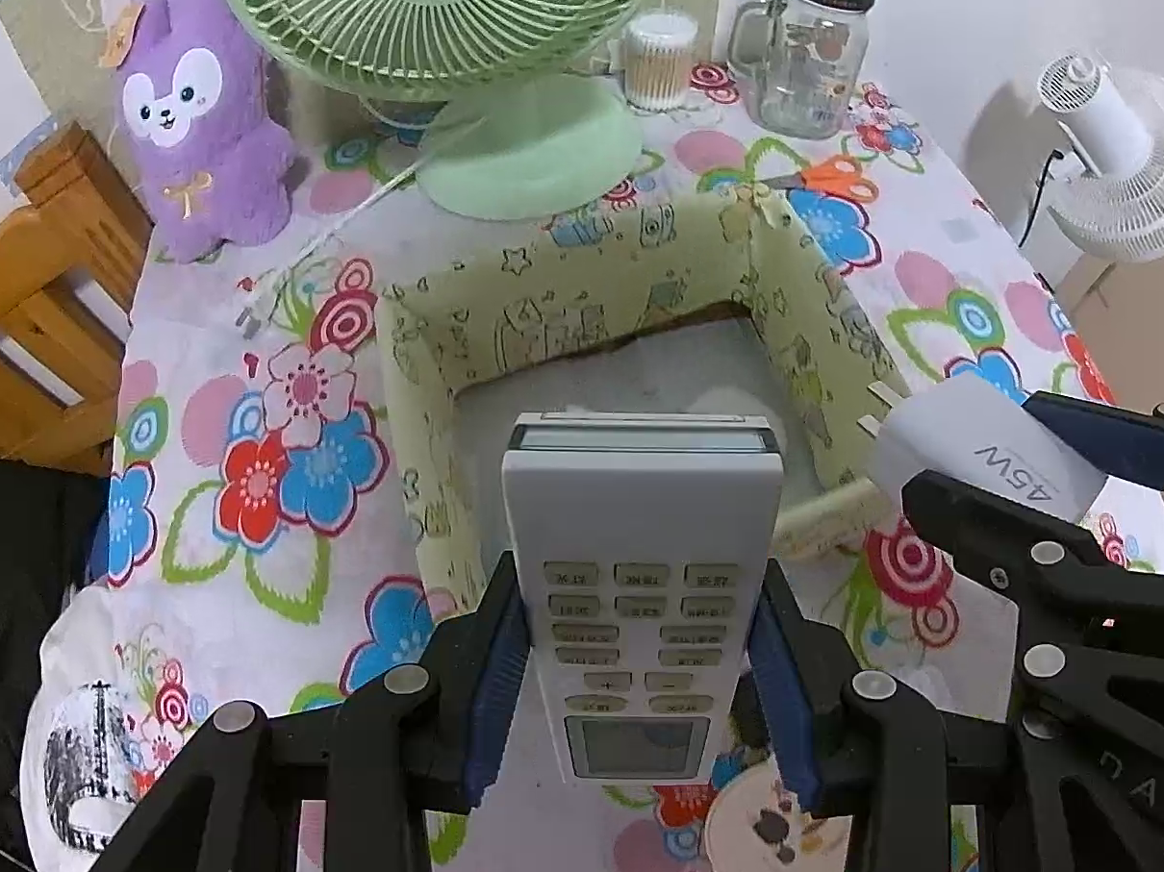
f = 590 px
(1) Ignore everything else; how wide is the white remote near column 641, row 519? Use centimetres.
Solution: 4.3 centimetres.
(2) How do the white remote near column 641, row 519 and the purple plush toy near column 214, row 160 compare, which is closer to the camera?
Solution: The white remote.
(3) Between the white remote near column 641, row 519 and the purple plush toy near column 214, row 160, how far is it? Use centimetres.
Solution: 41.2 centimetres.
